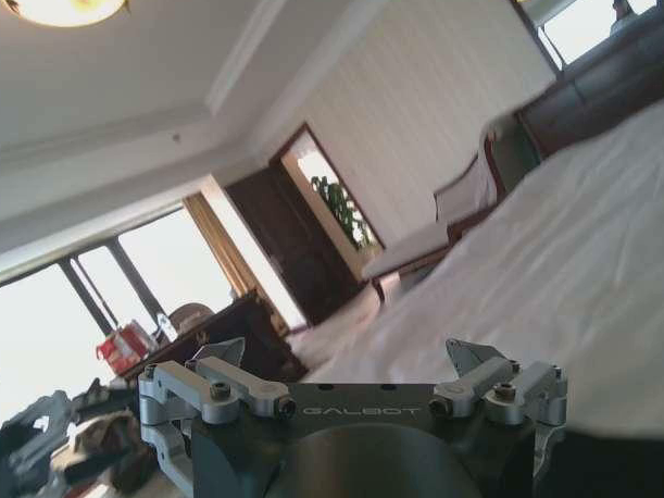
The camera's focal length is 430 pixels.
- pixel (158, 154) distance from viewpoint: 4.22 meters
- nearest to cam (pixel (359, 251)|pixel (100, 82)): pixel (100, 82)
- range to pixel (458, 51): 3.44 meters
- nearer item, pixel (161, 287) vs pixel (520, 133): pixel (520, 133)
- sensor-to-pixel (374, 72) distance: 3.99 meters
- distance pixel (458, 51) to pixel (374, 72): 0.84 meters
